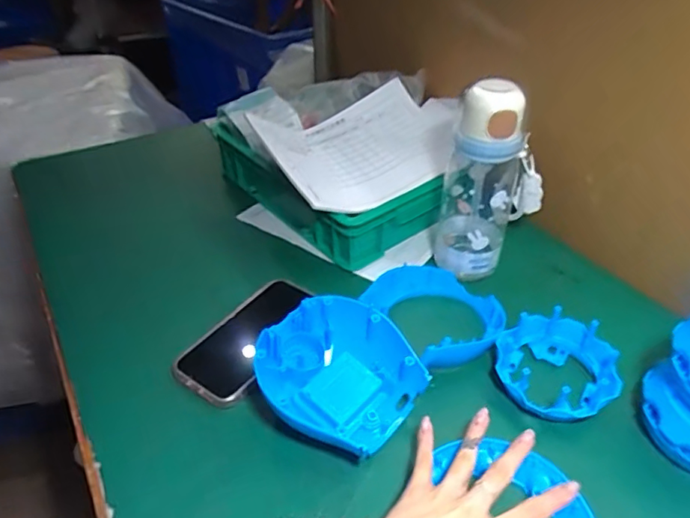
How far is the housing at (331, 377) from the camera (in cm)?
46.4
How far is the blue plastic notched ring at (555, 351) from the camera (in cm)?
48.5
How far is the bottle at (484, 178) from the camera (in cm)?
56.0
